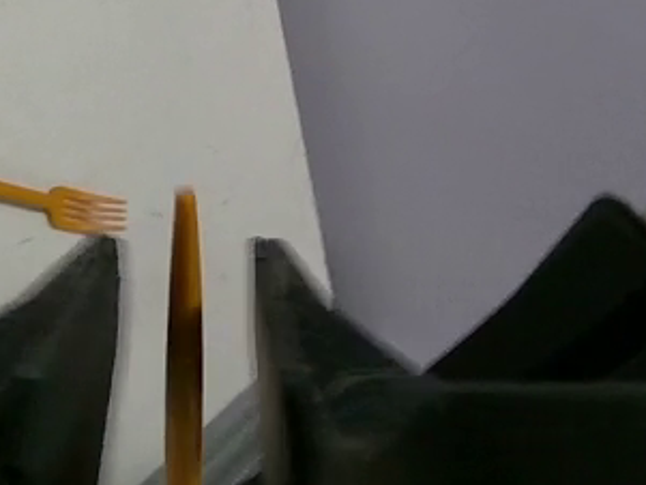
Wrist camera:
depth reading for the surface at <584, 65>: 26.8 in
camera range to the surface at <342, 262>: 31.6 in
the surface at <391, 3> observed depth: 28.3 in
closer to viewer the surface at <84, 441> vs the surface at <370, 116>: the surface at <84, 441>
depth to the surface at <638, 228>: 7.4 in
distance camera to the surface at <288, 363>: 3.5 in
